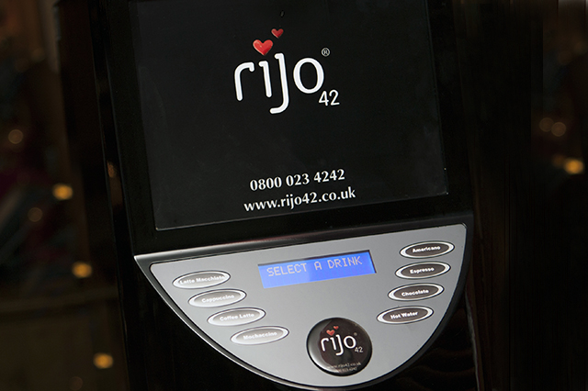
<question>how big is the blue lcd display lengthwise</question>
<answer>67mm</answer>
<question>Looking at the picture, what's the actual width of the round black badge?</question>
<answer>38mm</answer>
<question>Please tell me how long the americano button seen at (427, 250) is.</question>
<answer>32mm</answer>
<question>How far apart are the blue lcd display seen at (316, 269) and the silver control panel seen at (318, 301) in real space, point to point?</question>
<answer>19mm</answer>
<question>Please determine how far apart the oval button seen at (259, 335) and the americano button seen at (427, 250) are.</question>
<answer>112mm</answer>
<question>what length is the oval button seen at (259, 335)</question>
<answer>34mm</answer>
